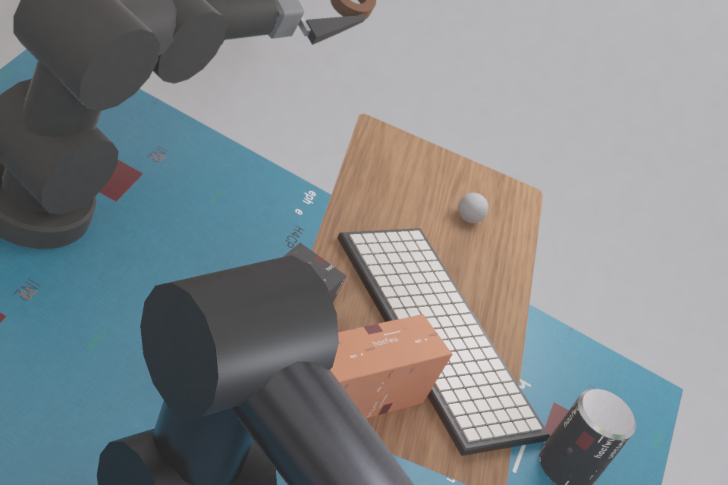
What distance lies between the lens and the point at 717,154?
365.5 cm

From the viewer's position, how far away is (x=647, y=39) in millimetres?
4015

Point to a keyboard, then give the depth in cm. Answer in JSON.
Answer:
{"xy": [475, 365], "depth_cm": 163.2}

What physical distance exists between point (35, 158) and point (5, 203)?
92mm

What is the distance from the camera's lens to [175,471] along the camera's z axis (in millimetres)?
1112

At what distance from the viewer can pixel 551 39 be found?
148.86 inches

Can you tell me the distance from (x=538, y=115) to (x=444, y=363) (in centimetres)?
201.6

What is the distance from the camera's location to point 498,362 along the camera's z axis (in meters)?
1.651

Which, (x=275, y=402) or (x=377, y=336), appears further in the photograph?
(x=377, y=336)

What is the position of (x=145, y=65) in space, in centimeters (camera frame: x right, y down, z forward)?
(-23.7, -19.2, 142.8)

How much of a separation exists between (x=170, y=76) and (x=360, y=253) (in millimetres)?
331

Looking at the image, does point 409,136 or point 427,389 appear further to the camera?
point 409,136

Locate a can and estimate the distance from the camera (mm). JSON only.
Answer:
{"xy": [587, 439], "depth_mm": 1501}

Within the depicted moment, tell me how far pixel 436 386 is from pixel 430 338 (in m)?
0.087

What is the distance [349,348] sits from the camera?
1.462m

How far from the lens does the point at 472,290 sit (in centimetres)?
176.3

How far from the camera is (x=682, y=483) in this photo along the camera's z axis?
262.5 cm

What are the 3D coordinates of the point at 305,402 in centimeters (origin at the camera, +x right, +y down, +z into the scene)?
(-4.6, 12.7, 104.6)
